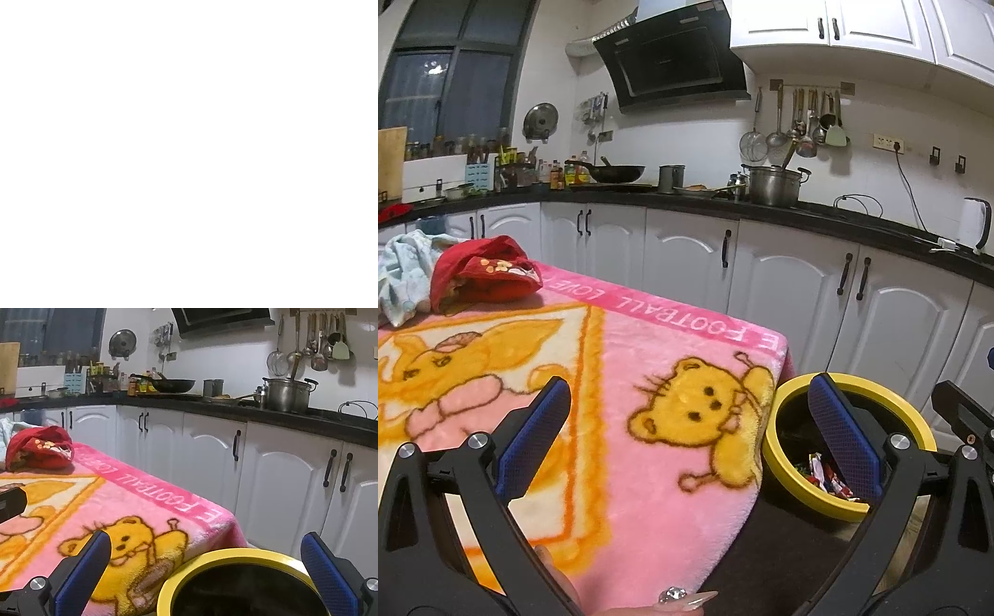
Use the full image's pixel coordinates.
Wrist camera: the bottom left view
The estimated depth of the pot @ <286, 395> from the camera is 106.0 cm.
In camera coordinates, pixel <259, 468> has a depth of 88.9 cm.
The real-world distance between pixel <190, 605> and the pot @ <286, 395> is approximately 102.9 cm.
